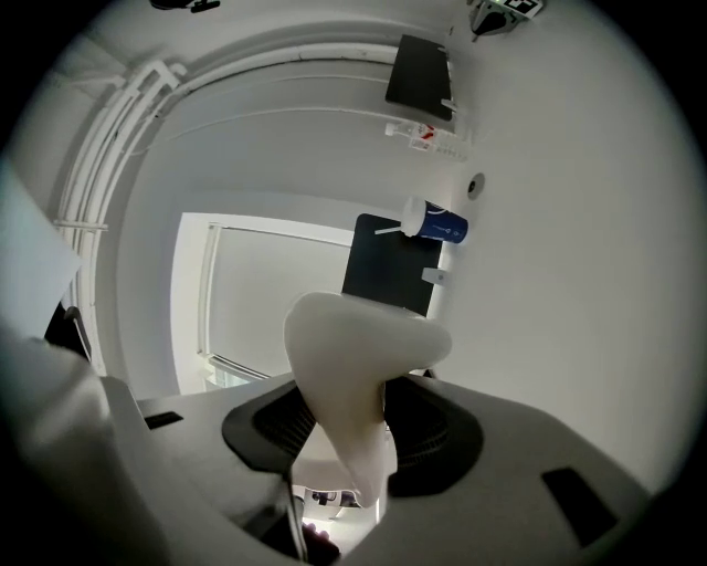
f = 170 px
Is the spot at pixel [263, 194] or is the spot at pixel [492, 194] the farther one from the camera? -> The spot at pixel [263, 194].
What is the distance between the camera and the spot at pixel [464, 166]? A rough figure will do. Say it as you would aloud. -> Three hundred thirty-nine millimetres.
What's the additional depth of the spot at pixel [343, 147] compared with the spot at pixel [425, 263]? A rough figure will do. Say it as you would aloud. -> Eighty-five millimetres.
